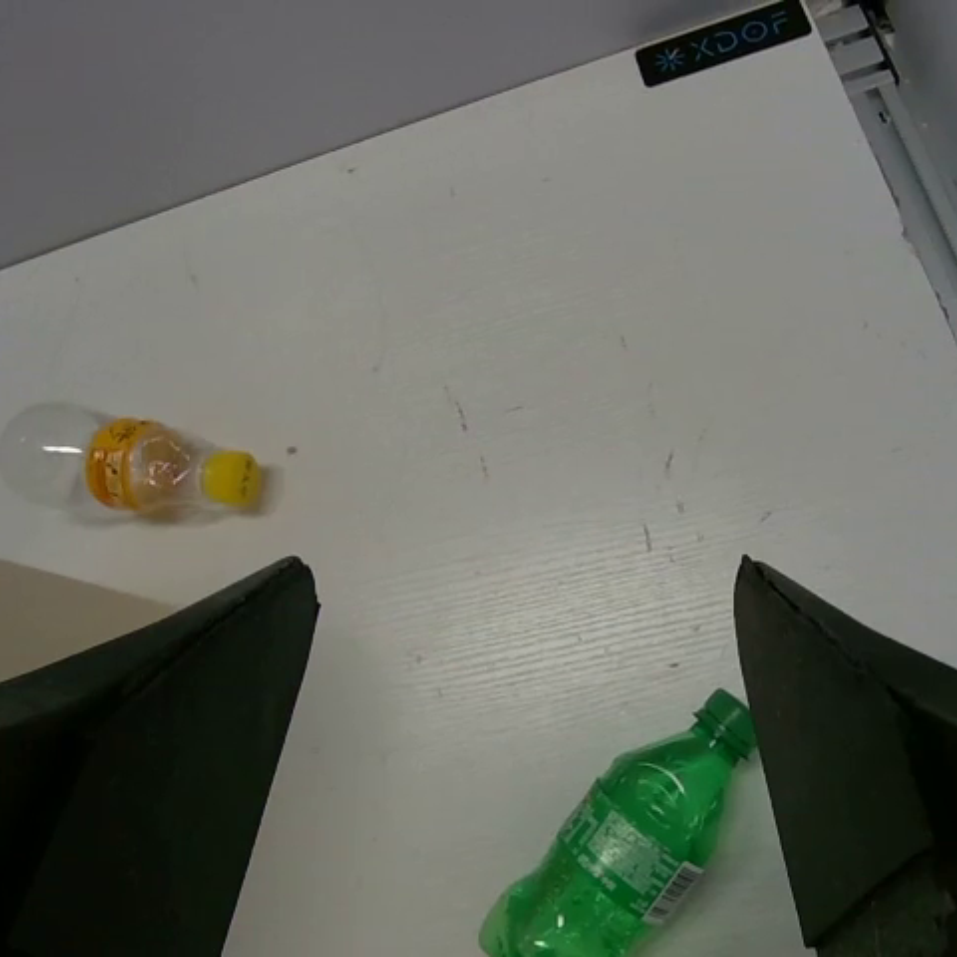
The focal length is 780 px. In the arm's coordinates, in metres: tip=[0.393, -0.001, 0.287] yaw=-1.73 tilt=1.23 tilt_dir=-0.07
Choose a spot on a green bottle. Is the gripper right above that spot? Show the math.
Green bottle: at (627, 858)
Where the gripper would land: (665, 692)
Error right in the picture ≈ -0.013 m
Error up in the picture ≈ -0.072 m
Picture right, in the arm's axes = (cos(yaw), sin(yaw)) = (cos(-1.73), sin(-1.73)) = (-0.159, -0.987)
Picture up, in the arm's axes = (-sin(yaw), cos(yaw)) = (0.987, -0.159)
Move = error right × picture right + error up × picture up = -0.013 × (-0.159, -0.987) + (-0.072) × (0.987, -0.159) = (-0.069, 0.024) m
New position = tip + move = (0.393, -0.001) + (-0.069, 0.024) = (0.324, 0.023) m
Distance to move = √((-0.069)² + 0.024²) = 0.073 m
Lined up (within 0.02 m)? 0.073 ≥ 0.02, so no
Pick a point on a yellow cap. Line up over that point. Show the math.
Yellow cap: at (232, 477)
Where the gripper would land: (665, 692)
Error right in the picture ≈ -0.240 m
Error up in the picture ≈ 0.117 m
Picture right, in the arm's axes = (cos(yaw), sin(yaw)) = (cos(-1.73), sin(-1.73)) = (-0.159, -0.987)
Picture up, in the arm's axes = (-sin(yaw), cos(yaw)) = (0.987, -0.159)
Move = error right × picture right + error up × picture up = -0.240 × (-0.159, -0.987) + 0.117 × (0.987, -0.159) = (0.154, 0.218) m
New position = tip + move = (0.393, -0.001) + (0.154, 0.218) = (0.547, 0.217) m
Distance to move = √(0.154² + 0.218²) = 0.267 m
Already lined up (within 0.02 m)? 0.267 ≥ 0.02, so no
